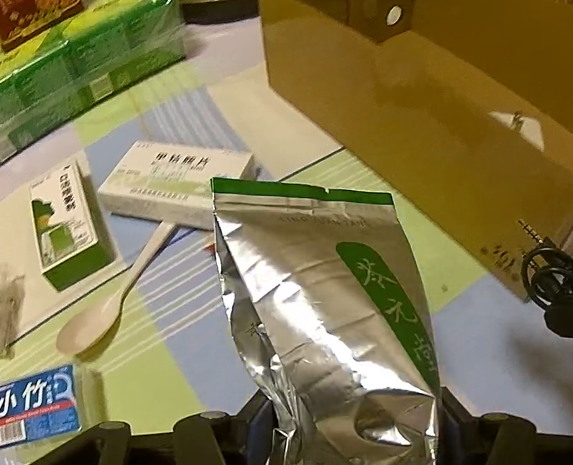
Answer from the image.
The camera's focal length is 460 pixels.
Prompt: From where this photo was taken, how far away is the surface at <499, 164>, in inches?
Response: 10.2 inches.

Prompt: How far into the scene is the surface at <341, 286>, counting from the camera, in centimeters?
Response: 13.5 centimeters.

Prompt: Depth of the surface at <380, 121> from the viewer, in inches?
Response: 13.6 inches.

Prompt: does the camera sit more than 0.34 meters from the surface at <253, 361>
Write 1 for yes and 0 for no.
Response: 0

